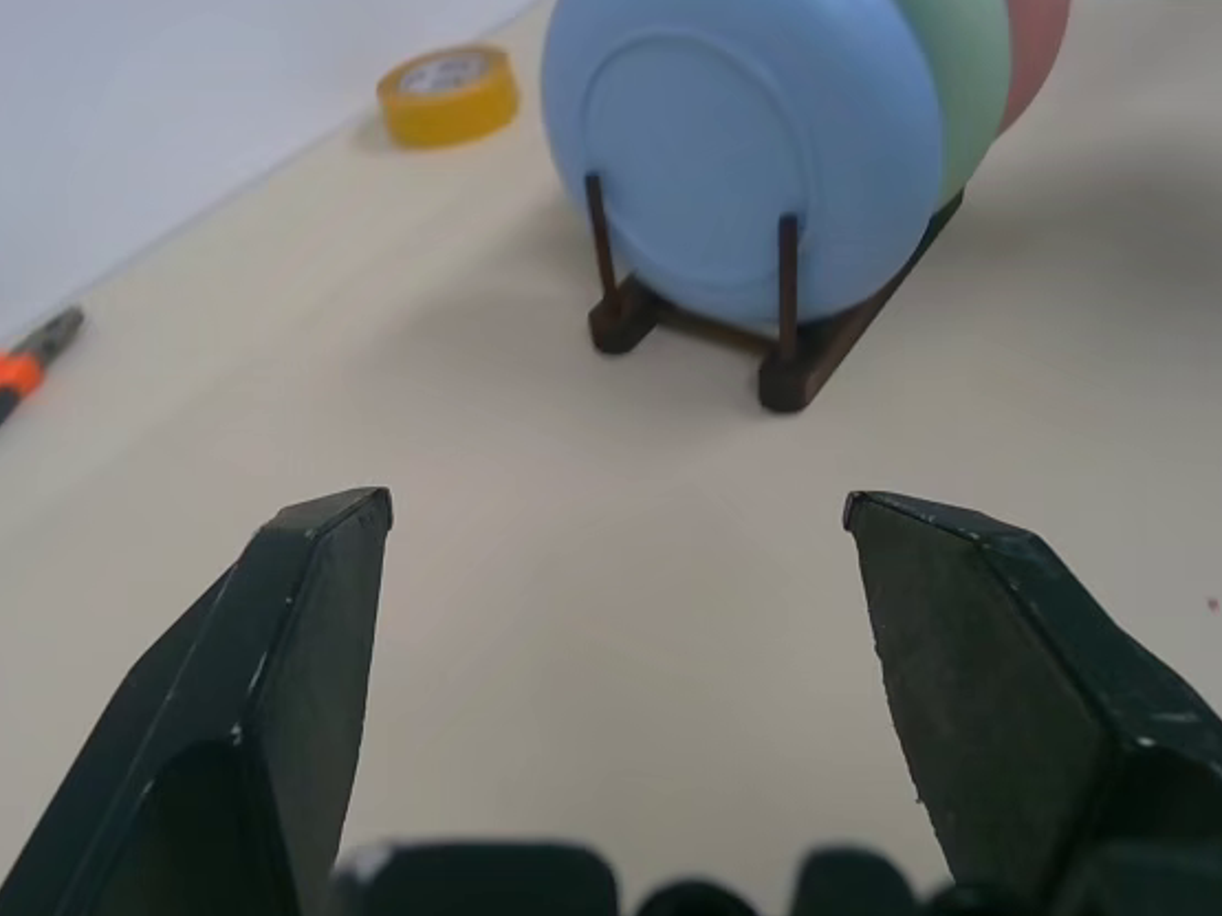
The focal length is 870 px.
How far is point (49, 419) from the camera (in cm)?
46.9
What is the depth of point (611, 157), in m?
0.349
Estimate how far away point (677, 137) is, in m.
0.325
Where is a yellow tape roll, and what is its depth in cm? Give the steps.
Position in the image: (448, 93)
Edge pixels: (381, 115), (516, 81)
Span in the image = √((516 - 381)² + (115 - 81)²) = 139 px
Physical span ≈ 9.8 cm
Depth = focal length · physical span / span in the image = 870 · 9.8 / 139 = 61.3 cm
